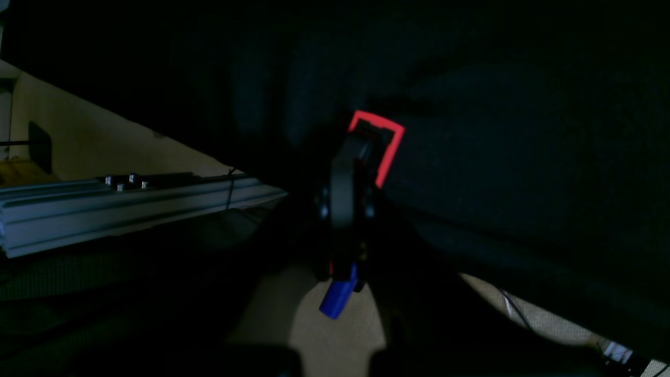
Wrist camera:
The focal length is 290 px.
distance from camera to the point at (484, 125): 12.8 centimetres.
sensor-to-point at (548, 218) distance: 12.0 centimetres.
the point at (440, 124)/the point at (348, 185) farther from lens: The point at (440, 124).
